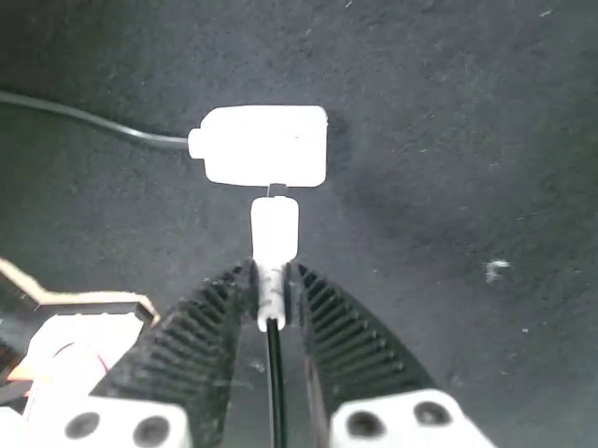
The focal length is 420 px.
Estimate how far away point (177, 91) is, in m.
0.17
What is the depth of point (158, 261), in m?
0.21
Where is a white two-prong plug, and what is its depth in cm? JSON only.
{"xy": [274, 230], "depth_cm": 12.9}
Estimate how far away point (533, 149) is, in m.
0.18
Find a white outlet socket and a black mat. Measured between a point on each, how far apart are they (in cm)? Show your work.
White outlet socket: at (264, 146), depth ≈ 16.7 cm
Black mat: at (468, 112), depth ≈ 17.5 cm
Offset in the image plane ≈ 8.5 cm
Depth offset = 17.5 − 16.7 = 0.8 cm
Total distance = √(offset in the image plane² + depth offset²) = √(8.5² + 0.8²) = 8.5 cm
